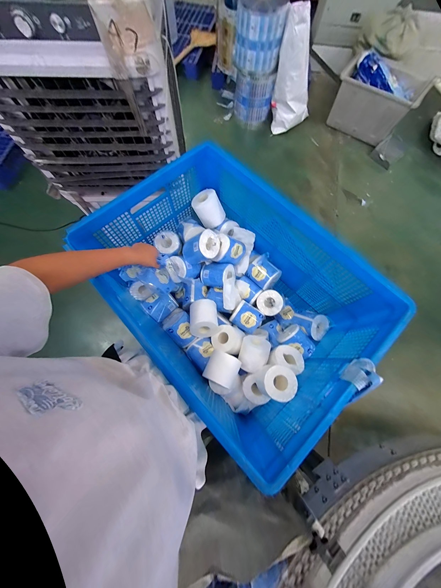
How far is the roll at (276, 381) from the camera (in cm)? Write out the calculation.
Edge pixels: (255, 382), (297, 382)
Physical size: about 13.9 cm
Apparent size = 297 - 255 = 42 px
Focal length: about 200 px
Depth = focal length * physical size / apparent size = 200 * 13.9 / 42 = 66.2 cm
